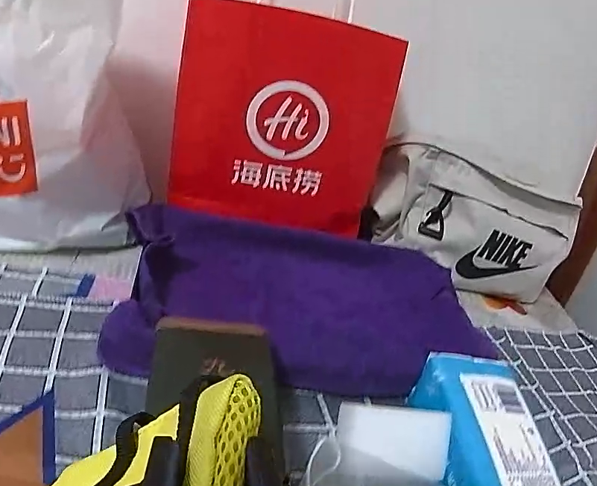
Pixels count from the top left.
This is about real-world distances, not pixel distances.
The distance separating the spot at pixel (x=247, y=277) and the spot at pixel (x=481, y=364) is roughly 243 millimeters.
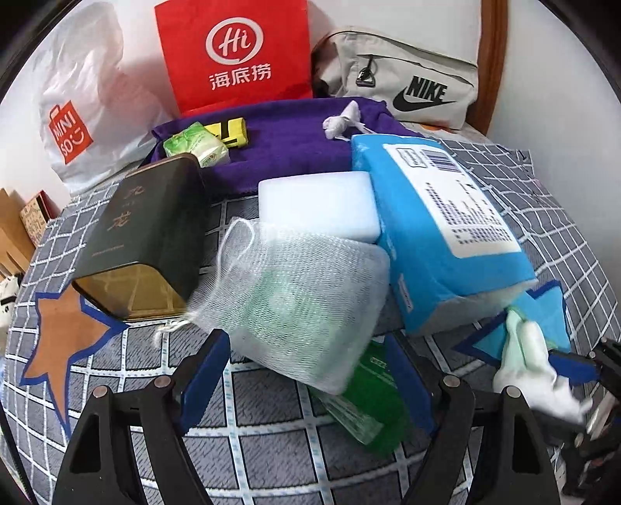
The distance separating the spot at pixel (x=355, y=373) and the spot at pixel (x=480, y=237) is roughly 101 millimeters.
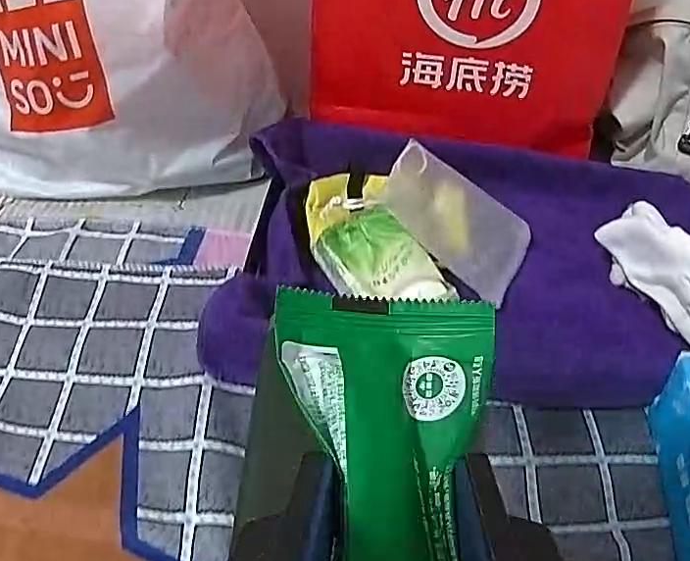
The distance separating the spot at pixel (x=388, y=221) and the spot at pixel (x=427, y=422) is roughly 236 millimeters.
